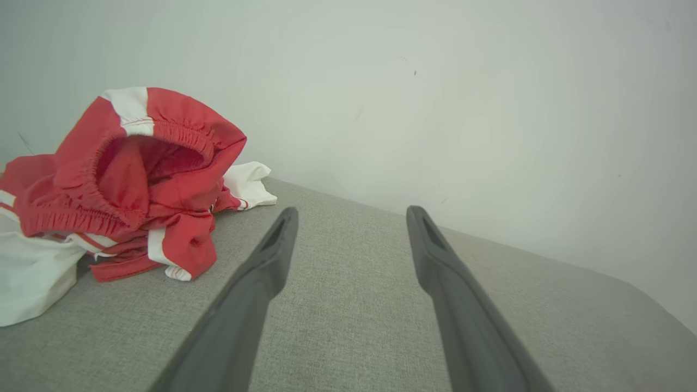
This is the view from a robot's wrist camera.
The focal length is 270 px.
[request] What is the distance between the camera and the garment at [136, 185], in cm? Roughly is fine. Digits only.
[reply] 20
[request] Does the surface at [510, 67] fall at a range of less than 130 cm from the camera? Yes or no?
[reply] Yes.
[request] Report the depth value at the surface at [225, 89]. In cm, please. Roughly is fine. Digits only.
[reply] 55
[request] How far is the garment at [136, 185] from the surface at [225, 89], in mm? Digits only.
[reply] 419
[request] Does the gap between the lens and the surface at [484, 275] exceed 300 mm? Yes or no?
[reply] Yes.
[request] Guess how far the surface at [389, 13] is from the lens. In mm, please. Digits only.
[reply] 496
